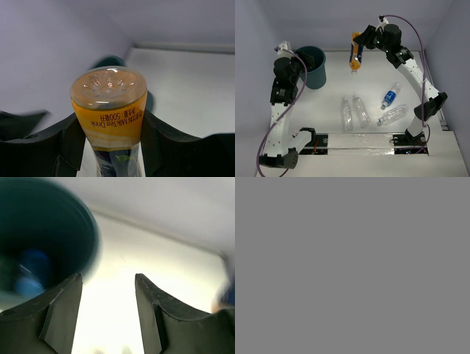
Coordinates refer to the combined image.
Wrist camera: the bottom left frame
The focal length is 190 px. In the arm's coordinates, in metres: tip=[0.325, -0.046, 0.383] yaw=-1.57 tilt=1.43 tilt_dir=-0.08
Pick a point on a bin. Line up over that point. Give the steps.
Bin: pixel (22, 229)
Going straight down, the gripper lands at: (40, 334)
Gap right in the image: about -0.089 m
Gap up in the image: about 0.199 m
Image right, in the arm's axes = (cos(yaw), sin(yaw)) = (cos(-1.57), sin(-1.57)) = (0.001, -1.000)
Image up, in the arm's axes = (-sin(yaw), cos(yaw)) = (1.000, 0.001)
Move = gap right * image right + gap up * image up = -0.089 * (0.001, -1.000) + 0.199 * (1.000, 0.001) = (0.199, 0.089) m
Goal = tip + move = (0.325, -0.046) + (0.199, 0.089) = (0.524, 0.043) m
Distance to move = sqrt(0.199^2 + 0.089^2) = 0.218 m
Already lined up (within 0.02 m)? 0.218 >= 0.02, so no
